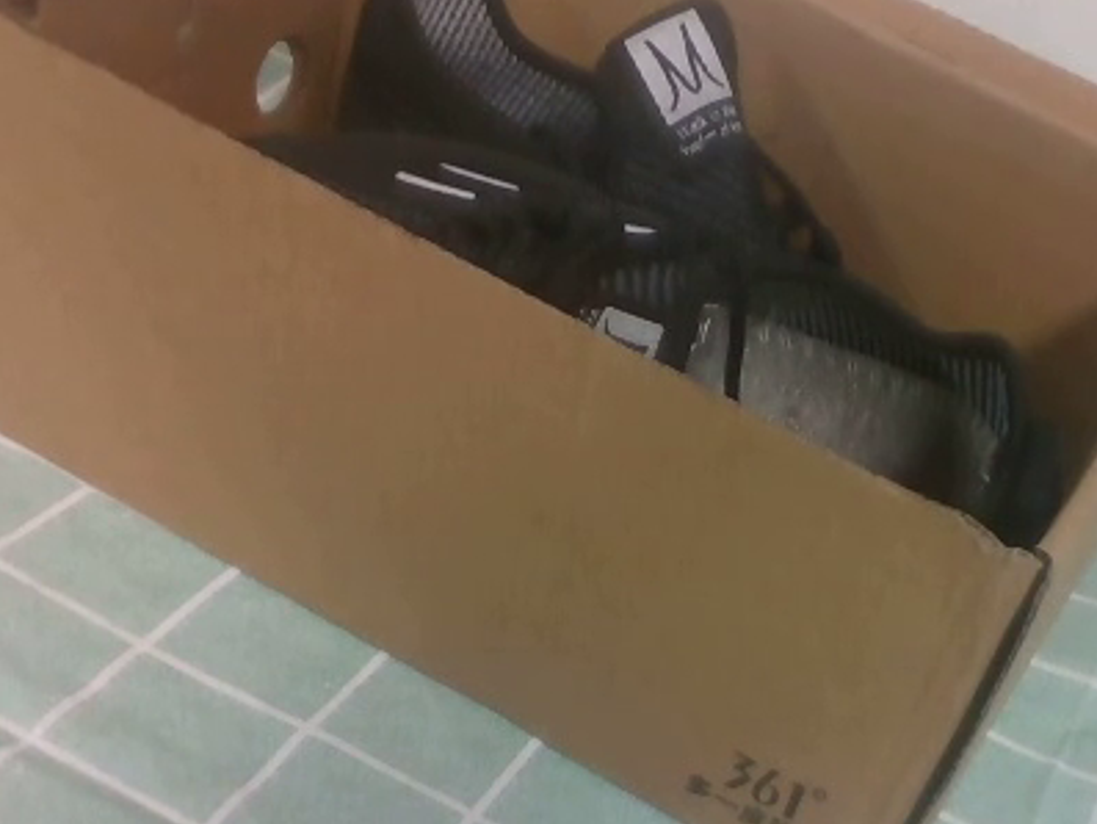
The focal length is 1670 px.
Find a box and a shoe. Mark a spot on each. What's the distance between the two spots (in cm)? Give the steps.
Box: at (766, 637), depth ≈ 37.7 cm
Shoe: at (924, 407), depth ≈ 46.1 cm
Gap across the image ≈ 7.5 cm
Depth gap = 46.1 - 37.7 = 8.4 cm
Total distance = √(gap across the image² + depth gap²) = √(7.5² + 8.4²) = 11.3 cm
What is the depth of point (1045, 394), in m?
0.55
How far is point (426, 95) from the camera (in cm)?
53.5
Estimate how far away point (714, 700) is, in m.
0.40
